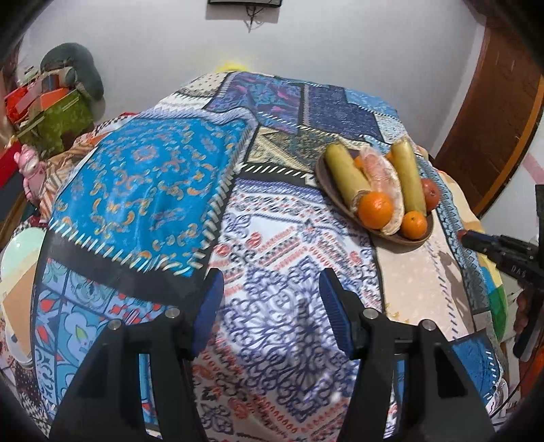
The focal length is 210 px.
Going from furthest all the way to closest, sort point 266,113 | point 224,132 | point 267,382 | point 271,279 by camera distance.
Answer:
1. point 266,113
2. point 224,132
3. point 271,279
4. point 267,382

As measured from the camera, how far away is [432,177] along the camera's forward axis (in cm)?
35.1

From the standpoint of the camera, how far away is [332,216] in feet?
0.76

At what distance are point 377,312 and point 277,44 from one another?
4.463 feet

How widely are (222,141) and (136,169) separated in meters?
0.13

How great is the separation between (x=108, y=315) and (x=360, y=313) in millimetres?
189

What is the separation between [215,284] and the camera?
0.10 m

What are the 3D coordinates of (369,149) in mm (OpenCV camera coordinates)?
(109, -79, 211)

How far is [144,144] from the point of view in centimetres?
21.8

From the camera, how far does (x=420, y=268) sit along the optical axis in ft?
0.65

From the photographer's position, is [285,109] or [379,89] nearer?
[285,109]

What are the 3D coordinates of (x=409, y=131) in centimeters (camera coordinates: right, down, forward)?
(128.4, -82.1, 152.3)

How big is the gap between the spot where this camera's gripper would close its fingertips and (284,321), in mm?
46

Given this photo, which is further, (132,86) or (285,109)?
(132,86)

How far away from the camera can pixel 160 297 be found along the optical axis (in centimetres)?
13.7

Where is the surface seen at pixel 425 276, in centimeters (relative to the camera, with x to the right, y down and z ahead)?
(18.0, 6.7, 19.1)

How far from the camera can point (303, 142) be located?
34.5cm

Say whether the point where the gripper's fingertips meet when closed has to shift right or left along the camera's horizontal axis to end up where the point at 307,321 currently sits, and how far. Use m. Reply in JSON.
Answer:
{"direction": "right", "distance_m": 0.027}

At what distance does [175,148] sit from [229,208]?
0.11 m

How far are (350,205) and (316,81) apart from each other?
51.04 inches

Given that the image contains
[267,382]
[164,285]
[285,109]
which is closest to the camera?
[267,382]

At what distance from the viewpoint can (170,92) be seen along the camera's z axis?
1018mm

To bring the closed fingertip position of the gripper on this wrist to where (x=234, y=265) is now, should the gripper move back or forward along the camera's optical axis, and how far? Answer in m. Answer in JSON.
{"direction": "forward", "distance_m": 0.041}

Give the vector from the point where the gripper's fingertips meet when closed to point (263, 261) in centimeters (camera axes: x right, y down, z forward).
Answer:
(-0.8, 0.3, 5.4)

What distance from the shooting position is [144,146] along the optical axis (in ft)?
0.71

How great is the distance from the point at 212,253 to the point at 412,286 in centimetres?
20.7

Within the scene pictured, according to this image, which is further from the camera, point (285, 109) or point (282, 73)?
point (282, 73)
